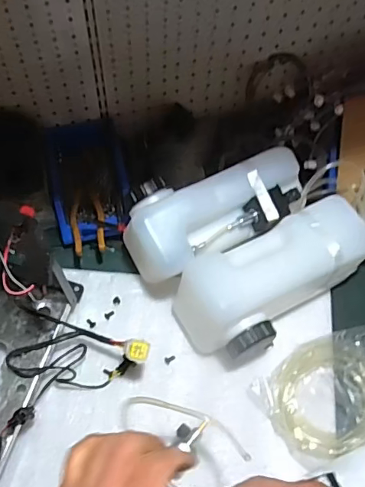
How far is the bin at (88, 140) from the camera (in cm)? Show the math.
Edge pixels: (66, 124), (95, 241)
True span: about 18.7 cm
Apparent span = sqrt((95 - 66)^2 + (241 - 124)^2) = 121 px
Focal length: about 490 px
Distance from the camera = focal length * true span / apparent span = 490 * 18.7 / 121 = 75.7 cm
